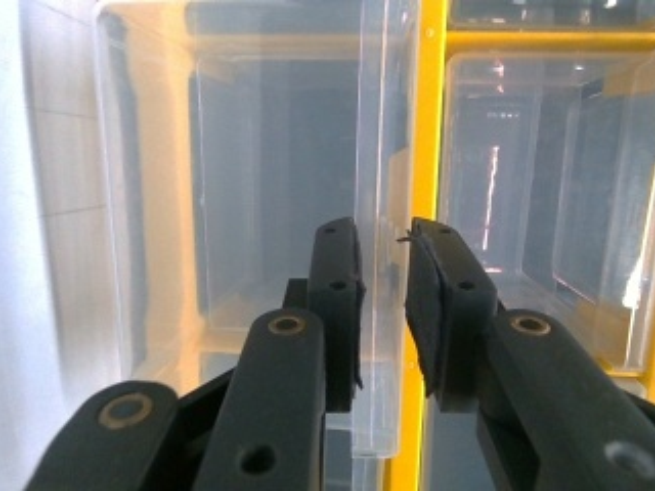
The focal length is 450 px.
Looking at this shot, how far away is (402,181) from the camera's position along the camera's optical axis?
11.0 centimetres

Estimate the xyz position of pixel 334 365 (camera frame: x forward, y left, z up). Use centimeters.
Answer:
(8.0, -0.1, -2.1)

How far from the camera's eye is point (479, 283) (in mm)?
79

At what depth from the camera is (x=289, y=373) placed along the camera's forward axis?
0.201 ft

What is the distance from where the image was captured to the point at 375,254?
0.106 meters

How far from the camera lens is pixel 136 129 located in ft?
0.563

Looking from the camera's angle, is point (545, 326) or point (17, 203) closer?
point (545, 326)

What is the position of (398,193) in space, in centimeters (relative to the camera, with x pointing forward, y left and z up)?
(11.0, -1.8, 1.3)

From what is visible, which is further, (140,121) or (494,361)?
(140,121)

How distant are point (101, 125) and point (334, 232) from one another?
0.110 metres

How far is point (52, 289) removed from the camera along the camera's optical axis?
130 millimetres

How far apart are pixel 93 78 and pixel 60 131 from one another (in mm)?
31

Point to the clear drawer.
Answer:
[252,205]

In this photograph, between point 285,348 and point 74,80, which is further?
point 74,80

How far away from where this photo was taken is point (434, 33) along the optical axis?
0.461 ft

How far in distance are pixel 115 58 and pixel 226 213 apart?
0.247 feet

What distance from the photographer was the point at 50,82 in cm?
12.5

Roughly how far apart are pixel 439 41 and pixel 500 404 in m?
0.118
